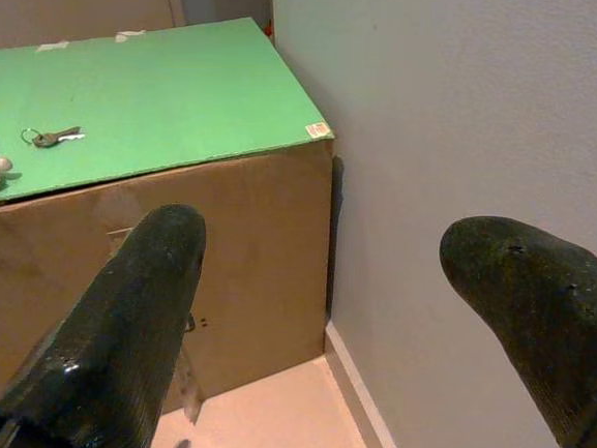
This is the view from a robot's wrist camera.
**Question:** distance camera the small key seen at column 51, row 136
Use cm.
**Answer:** 46.1 cm.

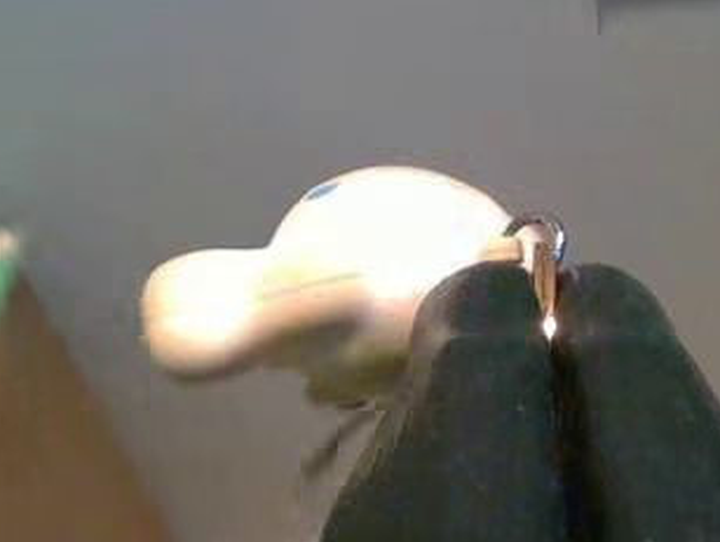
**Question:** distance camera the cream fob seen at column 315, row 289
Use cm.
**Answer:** 10.4 cm.

